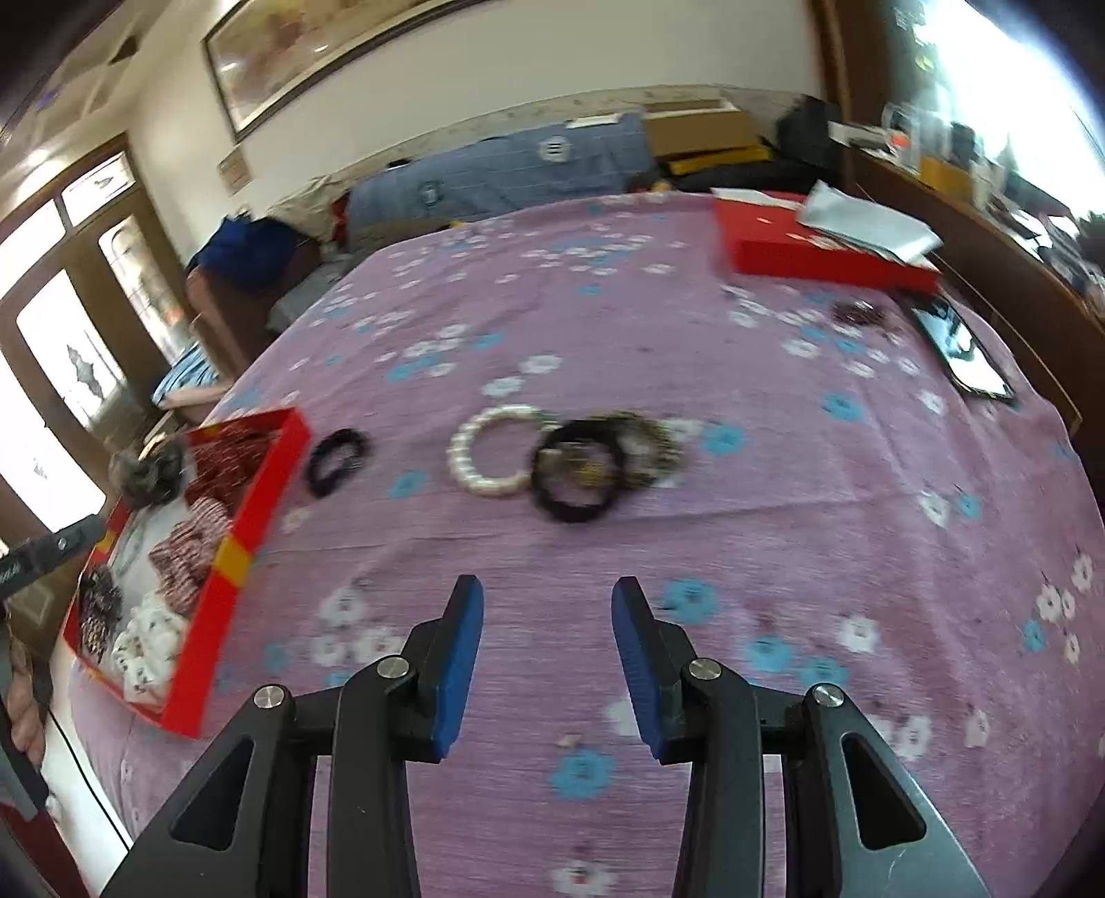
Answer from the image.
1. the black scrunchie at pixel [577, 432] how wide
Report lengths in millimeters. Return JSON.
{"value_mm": 50}
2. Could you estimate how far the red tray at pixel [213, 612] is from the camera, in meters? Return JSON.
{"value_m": 0.19}
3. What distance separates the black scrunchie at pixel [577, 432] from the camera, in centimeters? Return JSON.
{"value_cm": 23}
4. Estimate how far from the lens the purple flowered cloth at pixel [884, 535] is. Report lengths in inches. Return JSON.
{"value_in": 6}
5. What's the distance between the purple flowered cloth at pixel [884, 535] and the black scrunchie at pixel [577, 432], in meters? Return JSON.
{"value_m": 0.17}
